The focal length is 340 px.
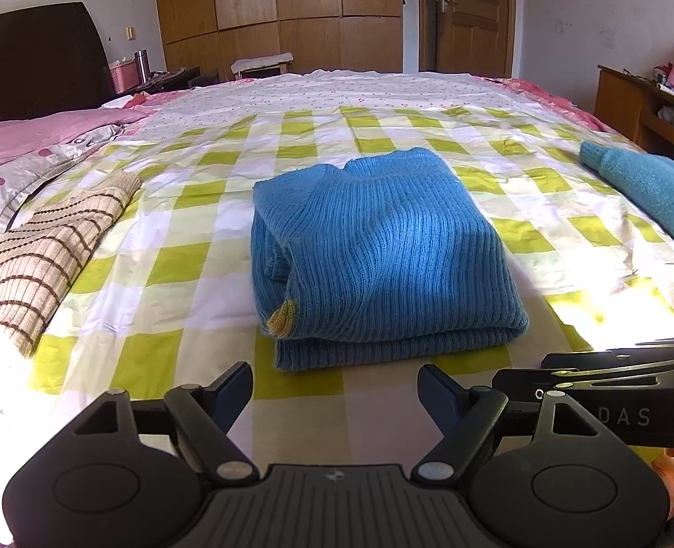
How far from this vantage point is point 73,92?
2.970ft

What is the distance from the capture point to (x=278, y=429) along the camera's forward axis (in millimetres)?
178

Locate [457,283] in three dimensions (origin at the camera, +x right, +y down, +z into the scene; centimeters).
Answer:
(7.4, 0.5, 20.2)

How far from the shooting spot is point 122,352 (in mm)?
216

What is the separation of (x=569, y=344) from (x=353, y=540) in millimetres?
235

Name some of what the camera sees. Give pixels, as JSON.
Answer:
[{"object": "teal garment", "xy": [648, 191]}, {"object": "striped cloth", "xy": [33, 264]}]

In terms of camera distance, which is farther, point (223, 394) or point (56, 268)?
point (56, 268)

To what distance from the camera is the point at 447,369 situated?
0.20m

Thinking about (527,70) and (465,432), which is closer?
(465,432)

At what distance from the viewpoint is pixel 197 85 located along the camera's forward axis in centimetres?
135.6

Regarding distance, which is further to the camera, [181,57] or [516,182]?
[181,57]

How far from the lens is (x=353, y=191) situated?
0.27m

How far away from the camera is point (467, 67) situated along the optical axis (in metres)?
2.45

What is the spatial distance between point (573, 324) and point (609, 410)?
0.14 m

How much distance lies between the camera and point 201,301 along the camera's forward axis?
25.5cm

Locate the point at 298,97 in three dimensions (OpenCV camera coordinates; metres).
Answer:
(-0.097, -0.457, 0.798)

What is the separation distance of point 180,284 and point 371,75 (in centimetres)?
123.8

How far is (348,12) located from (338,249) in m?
2.40
